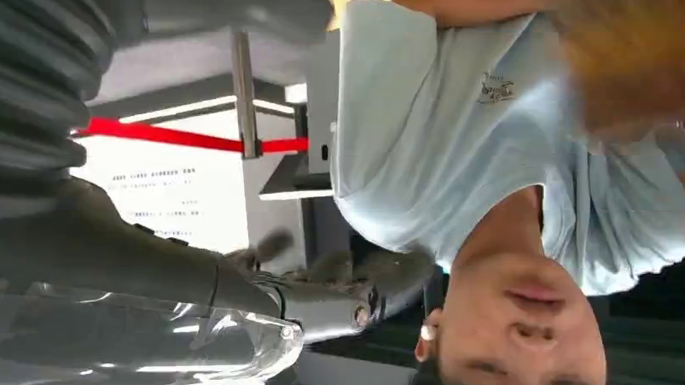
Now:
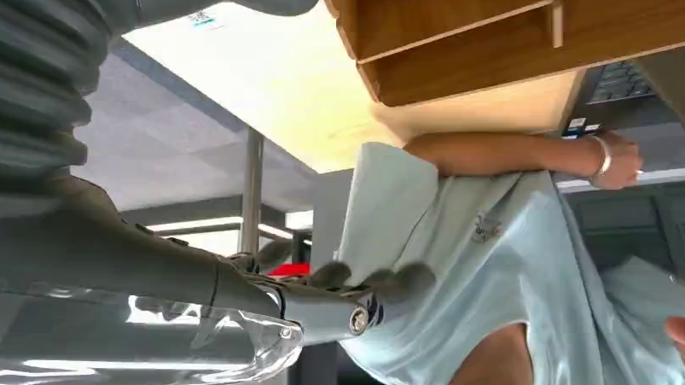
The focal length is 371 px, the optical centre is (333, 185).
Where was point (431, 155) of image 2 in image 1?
[426, 4]
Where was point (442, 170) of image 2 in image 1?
[440, 21]
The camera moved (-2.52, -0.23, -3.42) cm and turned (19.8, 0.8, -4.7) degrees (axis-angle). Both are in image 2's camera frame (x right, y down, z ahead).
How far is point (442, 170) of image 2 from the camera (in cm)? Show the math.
Same point in image 1: (440, 21)
Lens distortion: small
Without the rotation = (440, 21) rotated by (-19.8, -0.8, 4.7) degrees = (433, 167)
Disparity in x = 433 - 442 = -9 px, too small to triangulate
Depth by eye ≈ 52.3 cm
